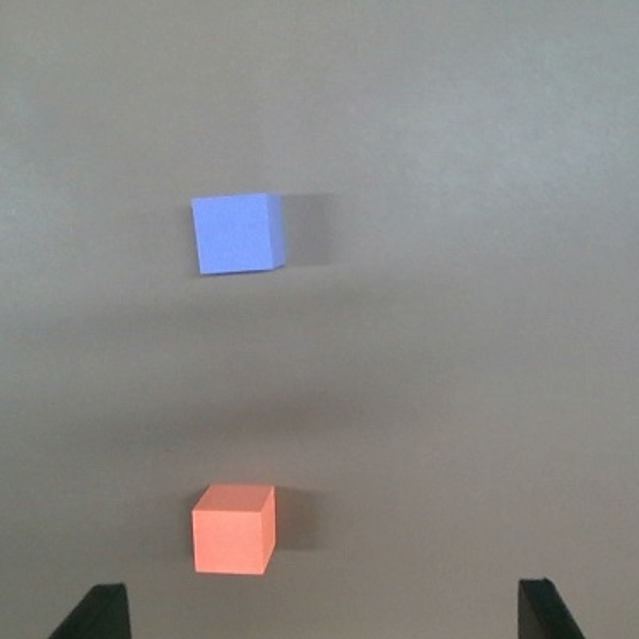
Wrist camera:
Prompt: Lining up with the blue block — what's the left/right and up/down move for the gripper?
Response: 8.6 cm left / 11.4 cm up

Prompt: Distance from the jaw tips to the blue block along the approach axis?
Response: about 36.9 cm

